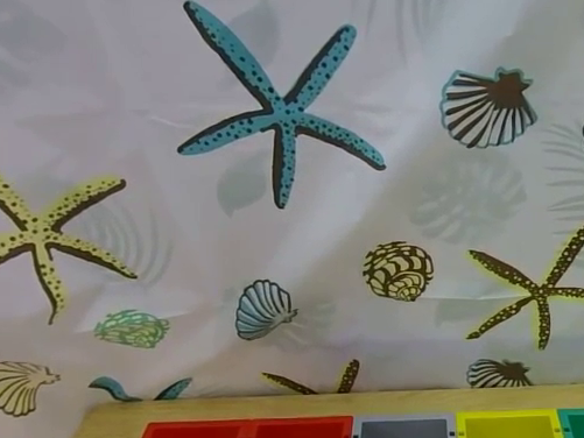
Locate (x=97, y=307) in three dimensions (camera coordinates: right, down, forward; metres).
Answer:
(-0.218, 0.117, 0.741)

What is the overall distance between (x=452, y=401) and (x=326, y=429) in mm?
197

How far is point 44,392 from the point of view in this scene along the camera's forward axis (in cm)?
77.9

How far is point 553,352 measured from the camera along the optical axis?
0.702 metres

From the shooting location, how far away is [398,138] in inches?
22.16

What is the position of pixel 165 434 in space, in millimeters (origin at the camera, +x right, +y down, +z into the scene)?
(-144, 277, 702)

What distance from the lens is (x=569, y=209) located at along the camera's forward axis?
0.582 meters

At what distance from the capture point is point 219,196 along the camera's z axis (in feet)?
2.151

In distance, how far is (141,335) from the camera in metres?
0.786

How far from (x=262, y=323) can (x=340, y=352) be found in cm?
11.9

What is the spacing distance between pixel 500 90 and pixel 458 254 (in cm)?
21.2

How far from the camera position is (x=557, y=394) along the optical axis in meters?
0.737

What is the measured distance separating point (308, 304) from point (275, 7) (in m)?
0.364

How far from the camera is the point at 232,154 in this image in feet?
2.036

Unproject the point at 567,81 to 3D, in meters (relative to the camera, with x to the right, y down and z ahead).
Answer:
(0.247, -0.141, 0.508)

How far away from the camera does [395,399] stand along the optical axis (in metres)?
0.791
